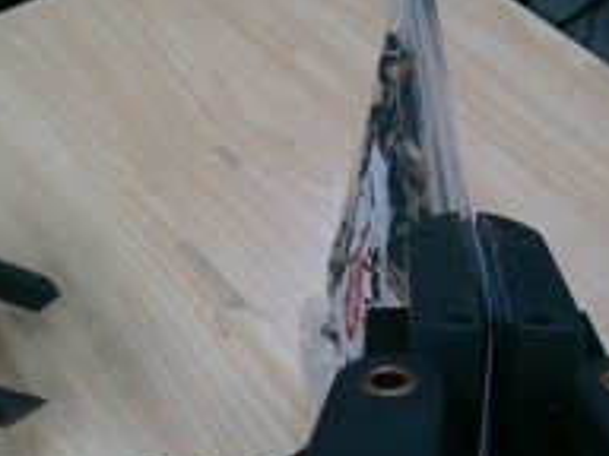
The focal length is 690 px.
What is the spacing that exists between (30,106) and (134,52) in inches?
3.24

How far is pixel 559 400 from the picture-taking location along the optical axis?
2.96 inches

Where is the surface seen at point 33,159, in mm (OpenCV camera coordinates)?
(-174, -44, 480)

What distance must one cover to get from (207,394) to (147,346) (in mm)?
46

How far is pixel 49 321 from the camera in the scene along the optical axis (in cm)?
40.9

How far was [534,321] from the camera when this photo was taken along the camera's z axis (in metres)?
0.08

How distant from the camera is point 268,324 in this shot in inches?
15.62

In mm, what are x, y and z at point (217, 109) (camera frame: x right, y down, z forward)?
(-58, -82, 496)

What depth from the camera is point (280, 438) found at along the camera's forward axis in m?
0.36

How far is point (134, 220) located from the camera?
0.45 meters

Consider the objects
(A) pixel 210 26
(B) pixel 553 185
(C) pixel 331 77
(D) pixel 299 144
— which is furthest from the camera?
(A) pixel 210 26

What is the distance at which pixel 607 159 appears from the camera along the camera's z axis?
0.45 metres

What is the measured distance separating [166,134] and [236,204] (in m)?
0.08

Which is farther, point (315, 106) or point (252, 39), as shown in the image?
point (252, 39)

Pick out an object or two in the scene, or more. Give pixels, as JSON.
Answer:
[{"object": "packet", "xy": [398, 166]}]

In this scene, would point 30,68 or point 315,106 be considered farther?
point 30,68

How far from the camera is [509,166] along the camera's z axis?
17.79 inches

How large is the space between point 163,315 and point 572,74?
0.34 m
